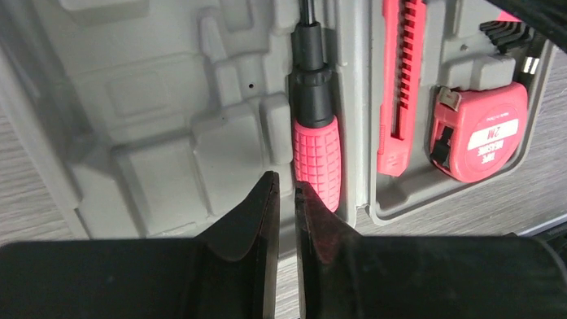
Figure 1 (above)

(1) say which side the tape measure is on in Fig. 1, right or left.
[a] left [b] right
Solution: [b] right
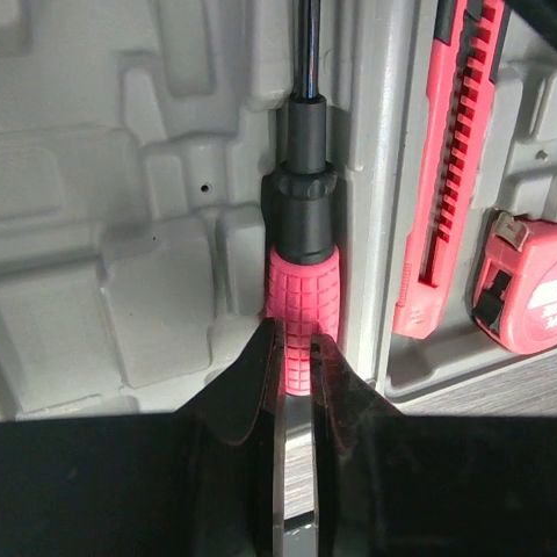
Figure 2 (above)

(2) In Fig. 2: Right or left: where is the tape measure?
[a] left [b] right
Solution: [b] right
